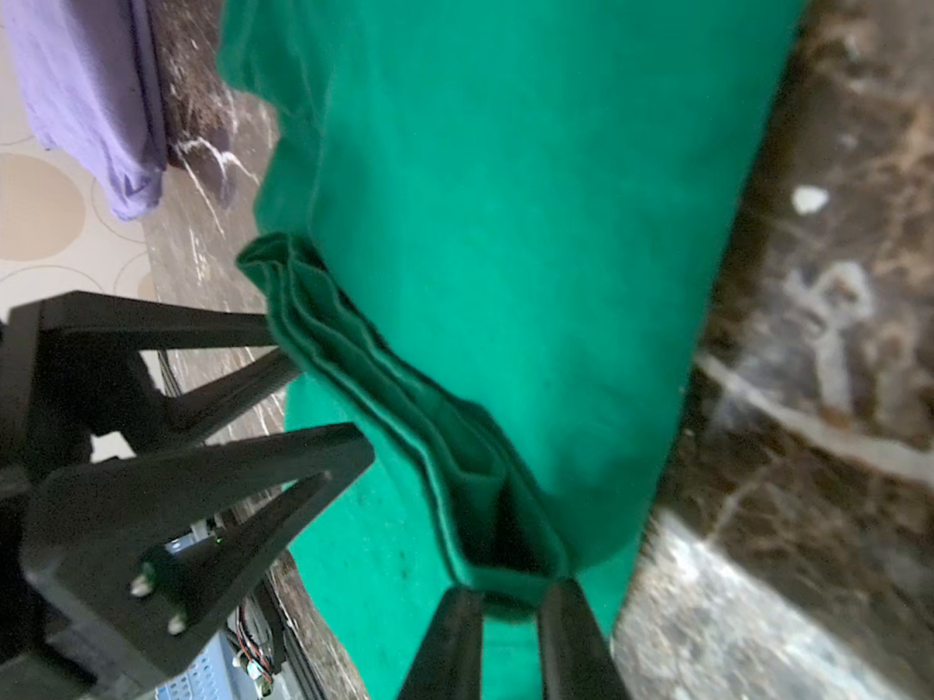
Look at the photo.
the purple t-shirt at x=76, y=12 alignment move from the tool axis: Left 246 mm and up 99 mm
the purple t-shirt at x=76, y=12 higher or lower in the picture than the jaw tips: Higher
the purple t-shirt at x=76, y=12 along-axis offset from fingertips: 267 mm
